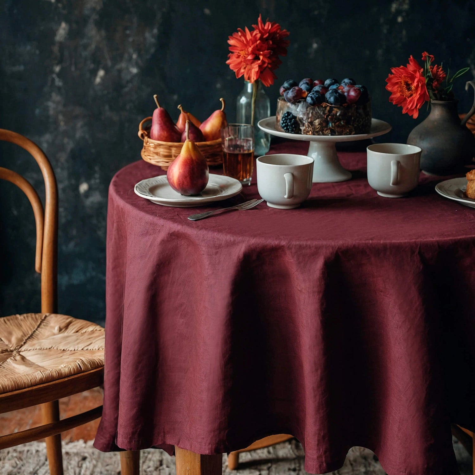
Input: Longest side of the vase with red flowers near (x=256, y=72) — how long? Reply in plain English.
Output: 0.26 meters, roughly.
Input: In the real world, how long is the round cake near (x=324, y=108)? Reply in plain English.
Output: It measures roughly 0.16 meters.
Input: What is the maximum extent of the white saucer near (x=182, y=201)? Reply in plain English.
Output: My estimate is 0.17 meters.
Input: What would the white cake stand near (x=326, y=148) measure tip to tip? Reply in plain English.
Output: My estimate is 0.23 meters.
